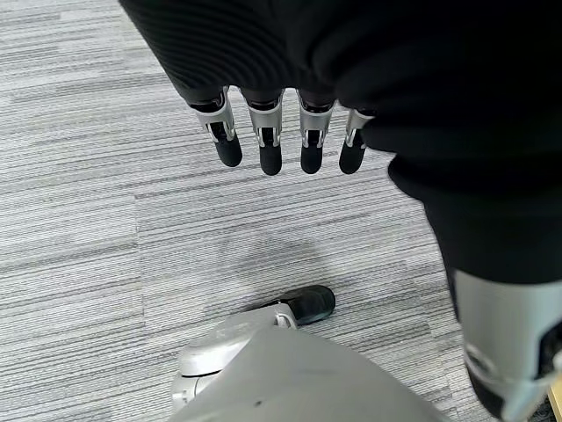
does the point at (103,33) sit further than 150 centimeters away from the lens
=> no
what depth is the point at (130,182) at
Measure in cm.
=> around 56.3 centimeters
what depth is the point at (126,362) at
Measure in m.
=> around 0.487 meters
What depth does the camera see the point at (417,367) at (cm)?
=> around 52.5 centimeters
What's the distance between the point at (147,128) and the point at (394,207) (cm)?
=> around 56.2 centimeters
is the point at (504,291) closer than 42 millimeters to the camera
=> no
